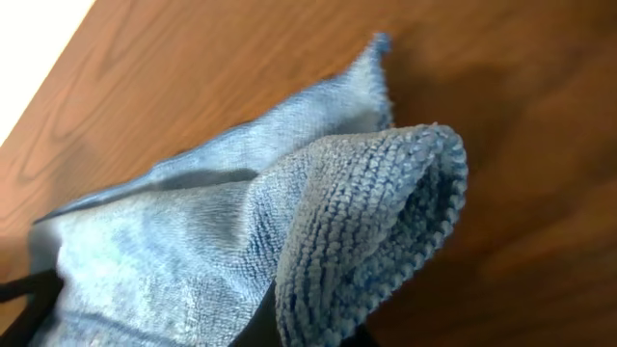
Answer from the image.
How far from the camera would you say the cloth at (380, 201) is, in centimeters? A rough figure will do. 7 centimeters
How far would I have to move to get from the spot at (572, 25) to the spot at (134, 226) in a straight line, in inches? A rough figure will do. 7 inches
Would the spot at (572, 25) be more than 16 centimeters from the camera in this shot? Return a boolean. False
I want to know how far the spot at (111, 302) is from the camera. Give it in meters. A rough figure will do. 0.17 meters
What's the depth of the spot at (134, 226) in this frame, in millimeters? 156 millimeters
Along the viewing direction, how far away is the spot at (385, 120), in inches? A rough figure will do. 4 inches
